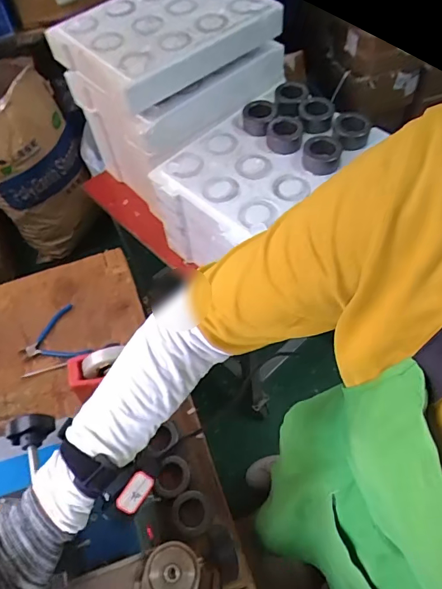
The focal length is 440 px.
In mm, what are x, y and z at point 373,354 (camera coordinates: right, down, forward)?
(110, 43, 320)

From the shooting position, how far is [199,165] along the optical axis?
836 mm

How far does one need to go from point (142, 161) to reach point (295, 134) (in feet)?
1.046

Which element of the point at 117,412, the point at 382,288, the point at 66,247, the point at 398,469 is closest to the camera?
the point at 382,288

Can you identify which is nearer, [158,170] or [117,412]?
[117,412]

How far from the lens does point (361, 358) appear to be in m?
0.338

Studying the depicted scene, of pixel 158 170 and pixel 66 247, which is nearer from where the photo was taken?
pixel 158 170

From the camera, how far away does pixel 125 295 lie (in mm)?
1015

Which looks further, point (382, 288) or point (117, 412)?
point (117, 412)

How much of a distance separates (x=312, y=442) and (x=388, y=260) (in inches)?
14.12

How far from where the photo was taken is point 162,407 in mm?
416

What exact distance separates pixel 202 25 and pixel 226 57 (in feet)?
0.320

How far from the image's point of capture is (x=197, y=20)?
80.8 cm

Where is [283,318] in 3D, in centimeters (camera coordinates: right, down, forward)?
(4.8, 1.8, 33.9)

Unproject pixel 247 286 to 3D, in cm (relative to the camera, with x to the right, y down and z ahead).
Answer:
(2.0, -0.6, 33.6)

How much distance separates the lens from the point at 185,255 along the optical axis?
3.277ft

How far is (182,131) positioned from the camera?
92.4 centimetres

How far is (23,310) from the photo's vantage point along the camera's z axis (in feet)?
3.282

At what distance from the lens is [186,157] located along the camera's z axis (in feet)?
2.746

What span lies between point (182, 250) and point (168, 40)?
410mm

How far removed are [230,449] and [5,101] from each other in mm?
1272

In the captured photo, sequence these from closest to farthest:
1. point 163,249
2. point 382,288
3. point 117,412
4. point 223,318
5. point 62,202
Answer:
1. point 382,288
2. point 223,318
3. point 117,412
4. point 163,249
5. point 62,202

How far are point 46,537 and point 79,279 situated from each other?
739 mm
